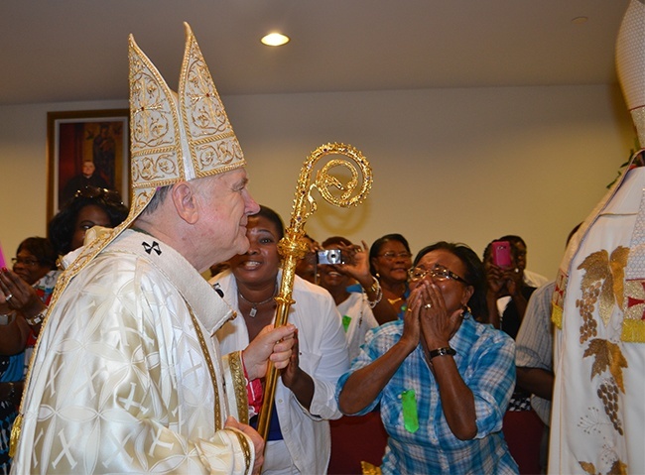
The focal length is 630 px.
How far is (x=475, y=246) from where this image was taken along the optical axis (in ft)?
23.2

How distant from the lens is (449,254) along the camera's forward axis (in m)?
2.94

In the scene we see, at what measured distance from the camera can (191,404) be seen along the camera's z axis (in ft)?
4.95

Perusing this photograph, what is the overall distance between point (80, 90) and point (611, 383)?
6.45 m

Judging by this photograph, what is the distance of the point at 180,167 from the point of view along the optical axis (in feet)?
5.53

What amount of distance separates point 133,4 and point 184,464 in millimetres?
4281

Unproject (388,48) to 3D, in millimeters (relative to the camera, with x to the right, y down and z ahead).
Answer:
(602, -1730, 5762)

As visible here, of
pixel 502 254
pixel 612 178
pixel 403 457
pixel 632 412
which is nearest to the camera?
pixel 632 412

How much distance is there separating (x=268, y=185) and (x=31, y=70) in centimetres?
268

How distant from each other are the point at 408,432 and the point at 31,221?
6.19m

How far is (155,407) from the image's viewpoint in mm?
1384

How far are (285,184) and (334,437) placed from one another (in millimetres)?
4141

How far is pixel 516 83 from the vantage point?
6.96 metres

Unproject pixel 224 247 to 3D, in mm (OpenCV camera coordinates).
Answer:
(-275, 28, 1775)

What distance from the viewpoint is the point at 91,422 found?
1.30 metres

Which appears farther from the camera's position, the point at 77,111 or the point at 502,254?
the point at 77,111

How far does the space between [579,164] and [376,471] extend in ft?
17.3

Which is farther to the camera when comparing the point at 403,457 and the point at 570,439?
the point at 403,457

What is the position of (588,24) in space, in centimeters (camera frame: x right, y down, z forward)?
(225, -180, 534)

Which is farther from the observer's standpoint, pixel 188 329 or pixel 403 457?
pixel 403 457

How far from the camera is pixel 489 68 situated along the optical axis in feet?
21.0

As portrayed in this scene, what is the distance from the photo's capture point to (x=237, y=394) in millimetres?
2002

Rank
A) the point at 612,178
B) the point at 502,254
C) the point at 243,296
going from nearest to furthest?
1. the point at 243,296
2. the point at 502,254
3. the point at 612,178
